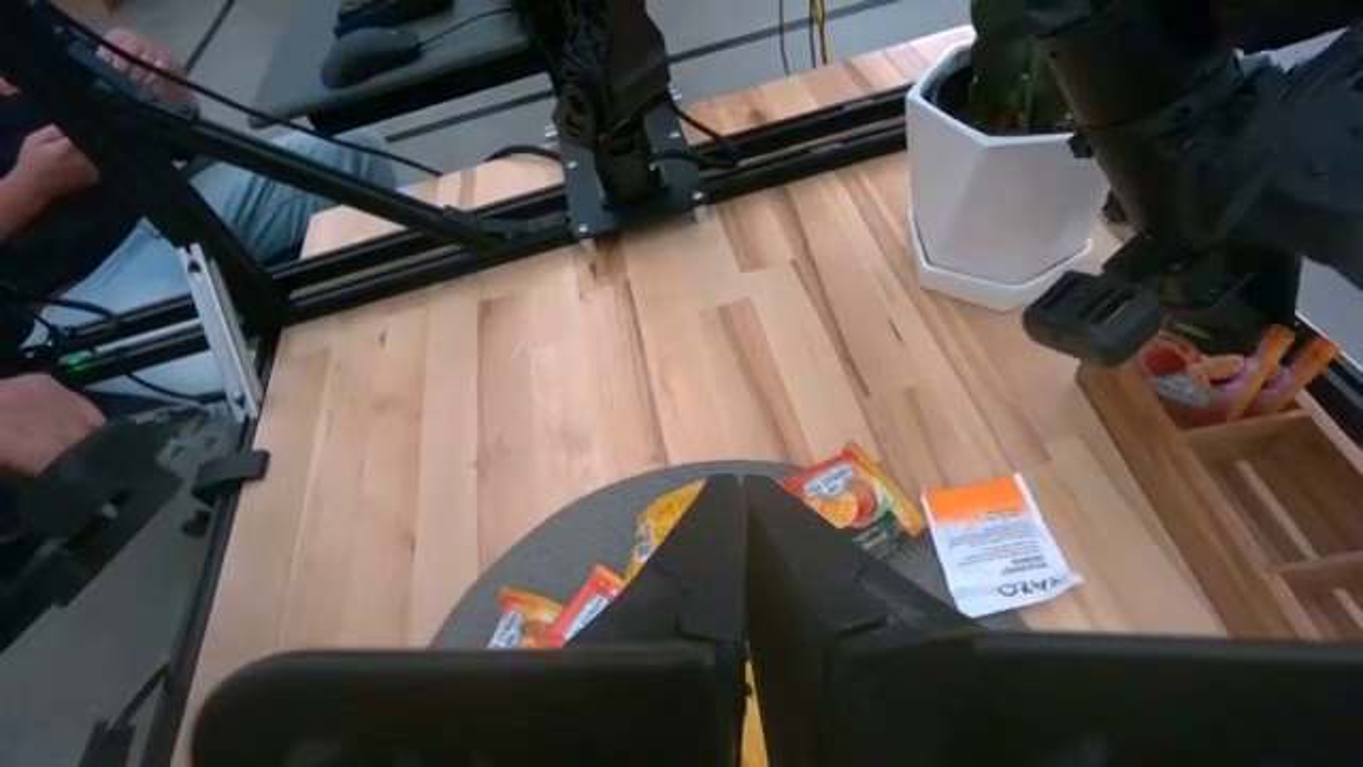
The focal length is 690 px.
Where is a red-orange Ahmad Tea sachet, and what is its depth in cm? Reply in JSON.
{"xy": [844, 486], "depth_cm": 42.6}
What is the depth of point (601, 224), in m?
0.617
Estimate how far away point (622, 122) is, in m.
0.568
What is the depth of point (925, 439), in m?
0.445
